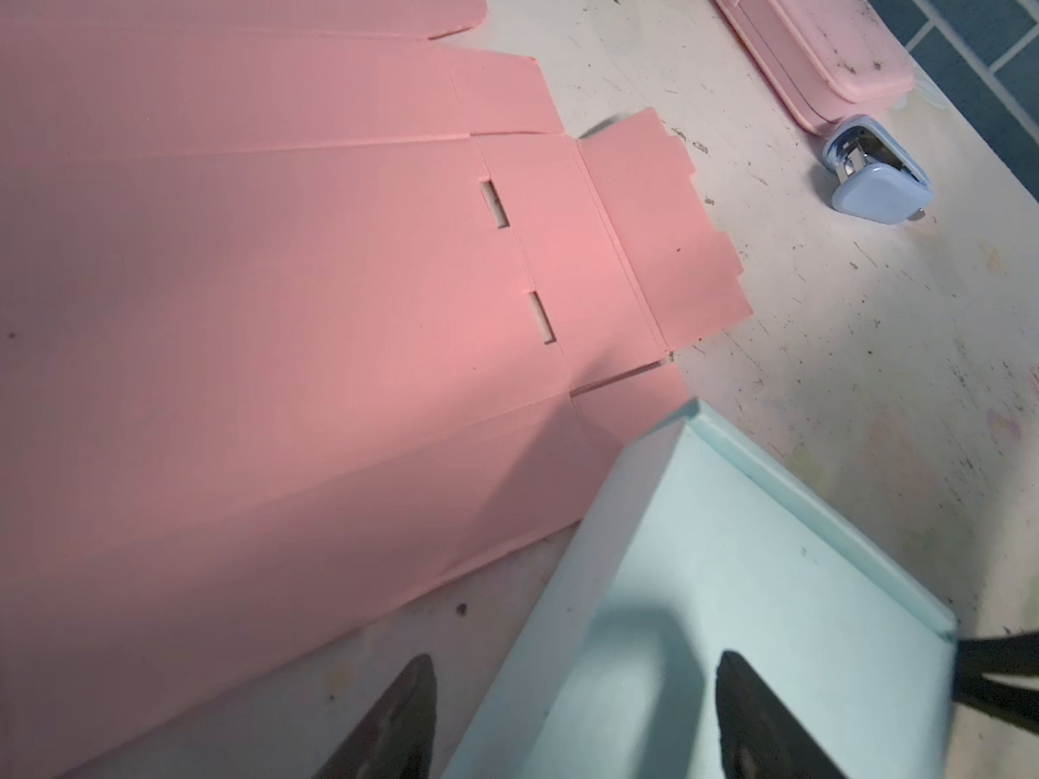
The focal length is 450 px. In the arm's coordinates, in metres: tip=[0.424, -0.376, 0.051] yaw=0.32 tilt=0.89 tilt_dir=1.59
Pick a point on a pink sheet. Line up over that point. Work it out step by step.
Pink sheet: at (259, 381)
Where the gripper would land: (570, 675)
Gap right in the image ≈ -0.079 m
Gap up in the image ≈ 0.068 m
Image right, in the arm's axes = (cos(yaw), sin(yaw)) = (cos(0.32), sin(0.32)) = (0.949, 0.315)
Image up, in the arm's axes = (-sin(yaw), cos(yaw)) = (-0.315, 0.949)
Move = gap right * image right + gap up * image up = -0.079 * (0.949, 0.315) + 0.068 * (-0.315, 0.949) = (-0.096, 0.040) m
New position = tip + move = (0.424, -0.376) + (-0.096, 0.040) = (0.328, -0.336) m
Length of the move = sqrt((-0.096)^2 + 0.040^2) = 0.104 m
Already lined up (within 0.02 m)? 0.104 >= 0.02, so no
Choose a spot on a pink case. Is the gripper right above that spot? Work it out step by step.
Pink case: at (835, 63)
Where the gripper would land: (570, 675)
Gap right in the image ≈ 0.153 m
Gap up in the image ≈ 0.265 m
Image right, in the arm's axes = (cos(yaw), sin(yaw)) = (cos(0.32), sin(0.32)) = (0.949, 0.315)
Image up, in the arm's axes = (-sin(yaw), cos(yaw)) = (-0.315, 0.949)
Move = gap right * image right + gap up * image up = 0.153 * (0.949, 0.315) + 0.265 * (-0.315, 0.949) = (0.062, 0.300) m
New position = tip + move = (0.424, -0.376) + (0.062, 0.300) = (0.486, -0.076) m
Length of the move = sqrt(0.062^2 + 0.300^2) = 0.306 m
Lined up (within 0.02 m)? 0.306 >= 0.02, so no
